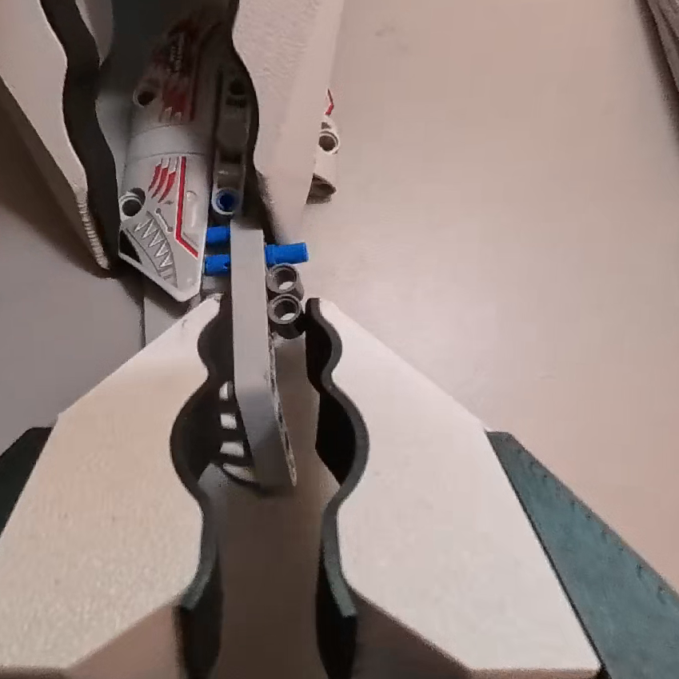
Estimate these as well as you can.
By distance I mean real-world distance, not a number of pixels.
What's the as-the-crow-flies distance from the spot at (x=568, y=139) to the spot at (x=149, y=235)?
About 12.2 centimeters.
What's the as-the-crow-flies distance from the spot at (x=593, y=481) to the spot at (x=434, y=569)?
About 10.7 centimeters.
Does the camera see the spot at (x=149, y=235) at a greater distance than the spot at (x=568, y=139)?
No.
How much distance separates the camera from the spot at (x=434, y=569)?
About 7.4 centimeters.
